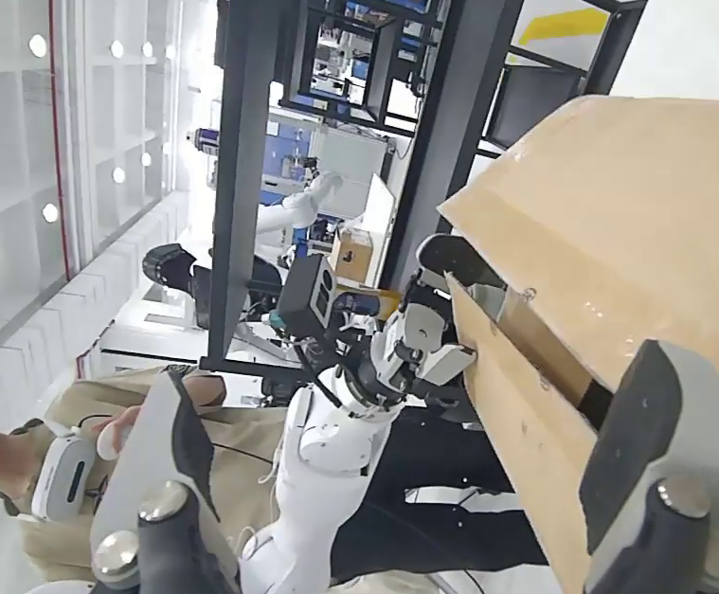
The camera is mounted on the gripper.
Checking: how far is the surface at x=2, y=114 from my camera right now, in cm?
456.2 cm

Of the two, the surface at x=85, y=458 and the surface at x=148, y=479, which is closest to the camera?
the surface at x=148, y=479

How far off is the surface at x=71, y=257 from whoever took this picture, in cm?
534.9 cm

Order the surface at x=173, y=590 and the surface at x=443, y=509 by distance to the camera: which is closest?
the surface at x=173, y=590

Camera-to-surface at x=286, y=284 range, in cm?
38.4 cm

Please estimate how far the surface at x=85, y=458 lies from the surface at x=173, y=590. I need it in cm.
95.7 cm

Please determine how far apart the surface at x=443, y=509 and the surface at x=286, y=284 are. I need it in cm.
75.3 cm

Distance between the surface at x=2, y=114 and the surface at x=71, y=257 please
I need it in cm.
148.7 cm

